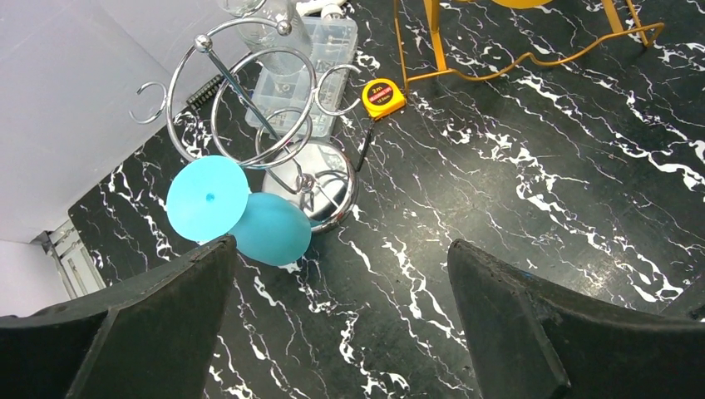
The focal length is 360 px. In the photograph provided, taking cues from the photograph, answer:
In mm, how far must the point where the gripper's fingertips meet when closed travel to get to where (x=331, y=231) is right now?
378

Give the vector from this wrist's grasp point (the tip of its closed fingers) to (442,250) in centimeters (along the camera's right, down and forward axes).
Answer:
(13.4, 4.7, 33.8)

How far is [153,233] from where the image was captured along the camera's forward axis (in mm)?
585

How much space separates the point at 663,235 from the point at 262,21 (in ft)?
1.723

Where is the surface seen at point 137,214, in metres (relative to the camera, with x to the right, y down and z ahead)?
(-0.352, 0.019, 0.602)

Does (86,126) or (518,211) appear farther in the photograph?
(86,126)

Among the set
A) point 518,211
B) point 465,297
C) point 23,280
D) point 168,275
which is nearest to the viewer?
point 168,275

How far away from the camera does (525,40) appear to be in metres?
0.544

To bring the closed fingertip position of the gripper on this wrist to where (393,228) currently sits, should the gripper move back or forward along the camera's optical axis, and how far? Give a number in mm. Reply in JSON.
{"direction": "forward", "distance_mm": 359}

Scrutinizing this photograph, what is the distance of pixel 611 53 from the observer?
0.512m

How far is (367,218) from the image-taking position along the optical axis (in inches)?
20.49

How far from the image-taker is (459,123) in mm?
530

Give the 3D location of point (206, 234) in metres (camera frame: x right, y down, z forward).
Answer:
(-0.113, 0.026, 0.292)

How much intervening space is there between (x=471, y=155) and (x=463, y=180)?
0.041 metres

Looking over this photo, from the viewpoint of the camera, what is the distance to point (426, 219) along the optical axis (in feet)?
1.648

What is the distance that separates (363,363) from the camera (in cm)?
46.9

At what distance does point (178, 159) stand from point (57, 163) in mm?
180

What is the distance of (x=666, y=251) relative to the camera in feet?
1.421

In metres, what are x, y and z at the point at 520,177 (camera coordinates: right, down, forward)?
(0.240, -0.035, 0.491)

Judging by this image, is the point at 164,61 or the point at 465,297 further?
the point at 164,61

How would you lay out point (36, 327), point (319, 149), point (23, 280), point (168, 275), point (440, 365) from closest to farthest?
point (36, 327), point (168, 275), point (440, 365), point (319, 149), point (23, 280)

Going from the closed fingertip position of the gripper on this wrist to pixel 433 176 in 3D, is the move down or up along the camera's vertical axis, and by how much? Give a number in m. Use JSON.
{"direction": "up", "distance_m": 0.055}

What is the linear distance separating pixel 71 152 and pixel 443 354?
63.7 cm

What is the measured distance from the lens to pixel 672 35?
0.501 meters

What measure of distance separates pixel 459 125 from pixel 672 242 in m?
0.299

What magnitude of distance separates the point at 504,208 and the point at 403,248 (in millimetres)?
146

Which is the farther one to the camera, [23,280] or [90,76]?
[23,280]
